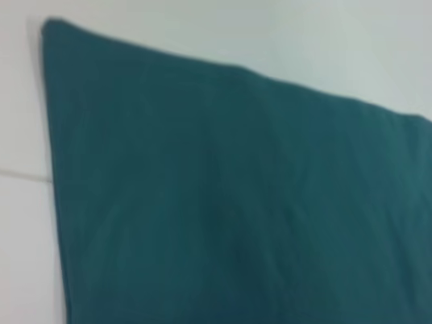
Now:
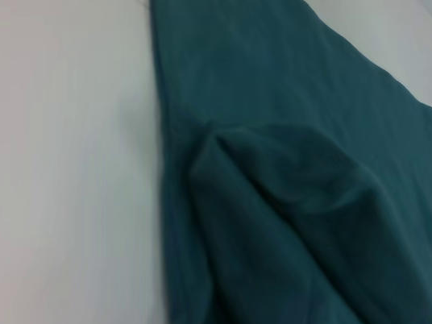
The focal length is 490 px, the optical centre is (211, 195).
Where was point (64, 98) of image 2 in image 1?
out of view
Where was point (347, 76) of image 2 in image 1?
[300, 128]
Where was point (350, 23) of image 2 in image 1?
[305, 51]
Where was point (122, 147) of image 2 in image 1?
out of view
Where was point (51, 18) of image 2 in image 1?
out of view
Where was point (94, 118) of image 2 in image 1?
out of view
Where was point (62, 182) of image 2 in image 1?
out of view
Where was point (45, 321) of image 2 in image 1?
out of view
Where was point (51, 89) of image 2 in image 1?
out of view
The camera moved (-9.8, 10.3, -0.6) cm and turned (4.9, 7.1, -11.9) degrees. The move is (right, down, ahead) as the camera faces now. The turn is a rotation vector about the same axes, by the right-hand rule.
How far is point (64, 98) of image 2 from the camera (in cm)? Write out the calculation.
Same point in image 1: out of view, so can't triangulate
Depth ≈ 21.8 cm
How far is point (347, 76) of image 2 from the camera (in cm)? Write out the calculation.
Same point in image 1: (300, 128)
Lens distortion: small
Without the rotation = (300, 128) rotated by (-4.9, -7.1, 11.9) degrees = (246, 184)
Shift in y = 184 − 76 = 108 px
Pixels from centre = 184 − 195 = -11 px
Depth = (focal length × move down − pixels from centre × move ahead) / shift = (490 × 10.3 − (-11) × (-0.6)) / 108 = (5047 − 6.6) / 108 = 5040.4 / 108 = 46.7 cm
